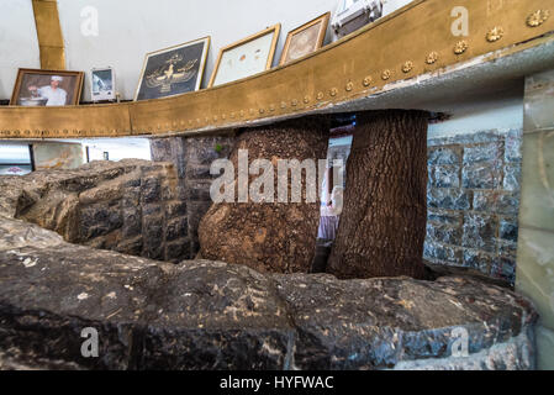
The z-distance from the camera to the framed photo of elderly man is 5 feet.
